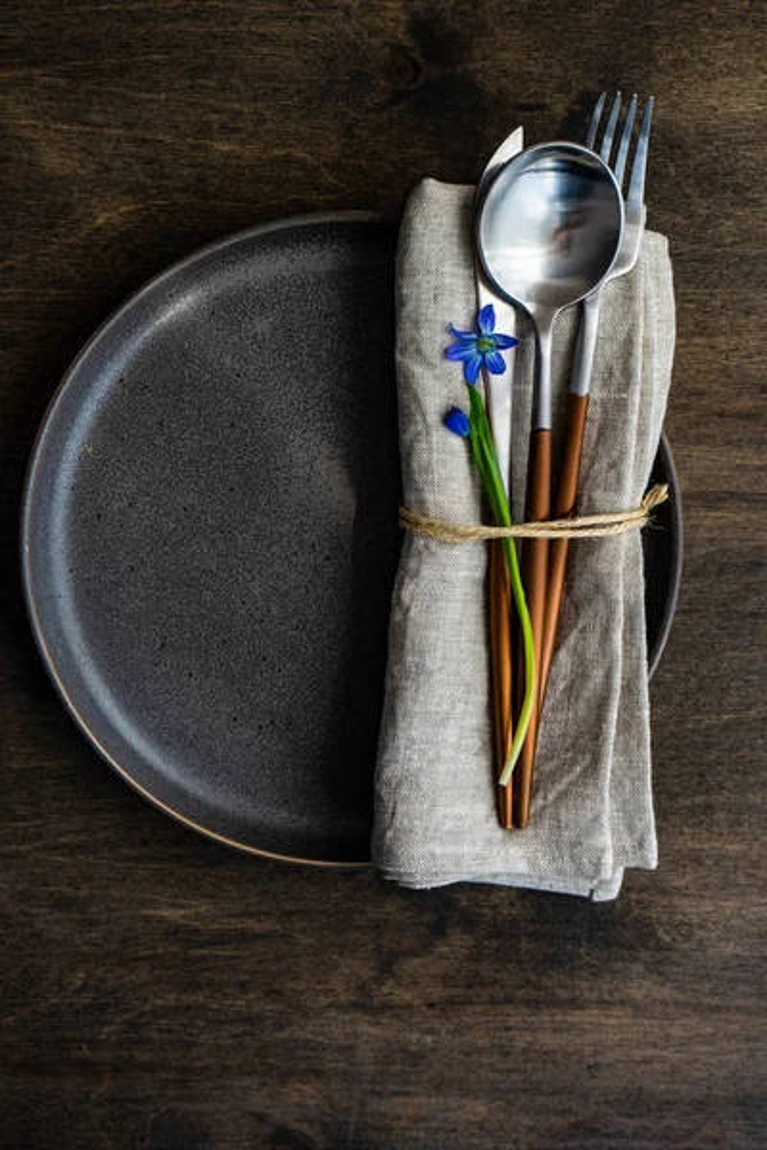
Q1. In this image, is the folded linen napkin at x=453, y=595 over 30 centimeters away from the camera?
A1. yes

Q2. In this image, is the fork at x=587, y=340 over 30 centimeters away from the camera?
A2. yes

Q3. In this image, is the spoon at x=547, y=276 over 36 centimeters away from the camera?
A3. yes

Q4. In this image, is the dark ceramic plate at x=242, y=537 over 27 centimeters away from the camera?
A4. yes

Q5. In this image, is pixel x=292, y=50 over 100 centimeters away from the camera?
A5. no

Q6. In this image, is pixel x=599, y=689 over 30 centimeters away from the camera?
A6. yes

